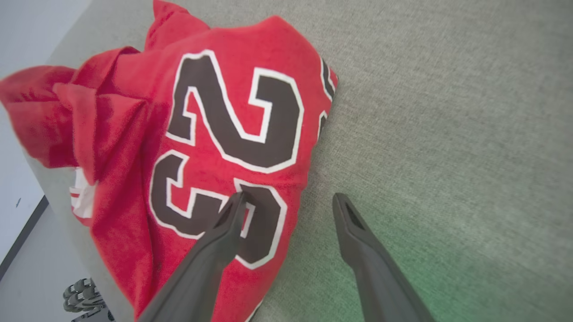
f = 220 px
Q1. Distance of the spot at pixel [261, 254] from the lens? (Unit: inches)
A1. 3.9 inches

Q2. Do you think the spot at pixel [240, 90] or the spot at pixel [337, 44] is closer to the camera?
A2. the spot at pixel [240, 90]

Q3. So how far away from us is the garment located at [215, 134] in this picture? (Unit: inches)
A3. 3.9 inches

